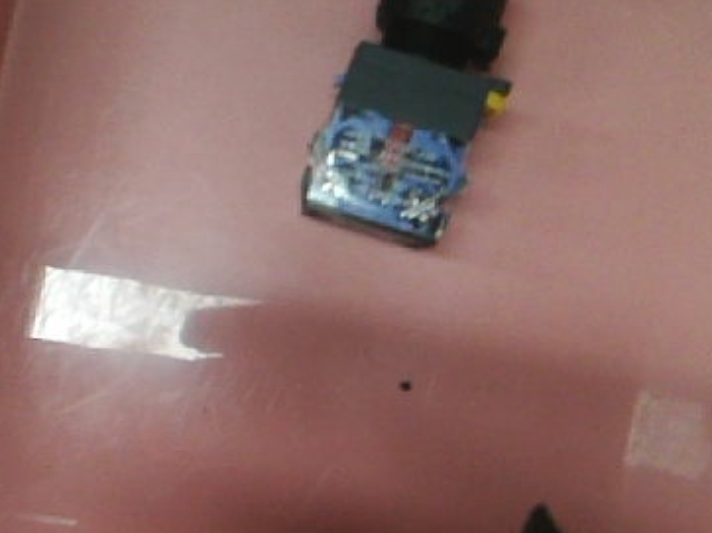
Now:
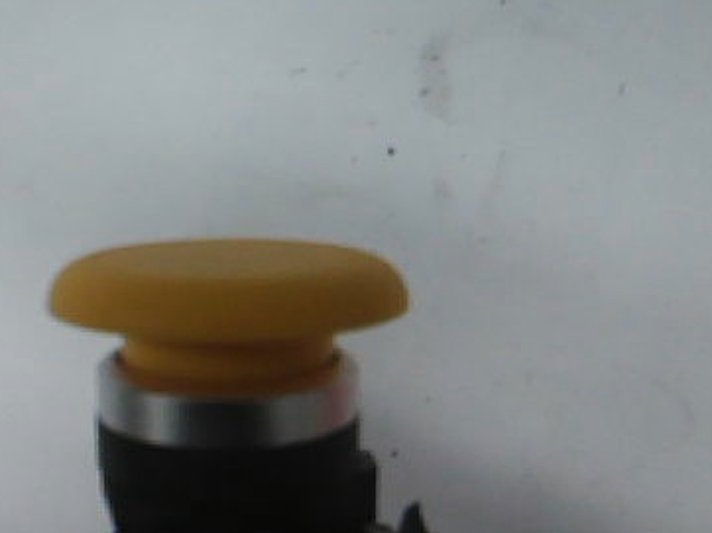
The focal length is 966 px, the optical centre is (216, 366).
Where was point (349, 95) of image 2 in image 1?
out of view
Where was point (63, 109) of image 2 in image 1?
out of view
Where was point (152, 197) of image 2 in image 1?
out of view
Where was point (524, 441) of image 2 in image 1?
out of view
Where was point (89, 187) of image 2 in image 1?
out of view
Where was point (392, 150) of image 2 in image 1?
out of view
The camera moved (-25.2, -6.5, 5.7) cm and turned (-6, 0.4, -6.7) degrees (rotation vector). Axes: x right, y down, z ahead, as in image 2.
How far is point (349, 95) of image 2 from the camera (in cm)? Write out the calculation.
In image 1: out of view, so can't triangulate
Depth ≈ 19.9 cm
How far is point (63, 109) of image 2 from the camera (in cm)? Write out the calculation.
In image 1: out of view, so can't triangulate
Depth ≈ 20.1 cm
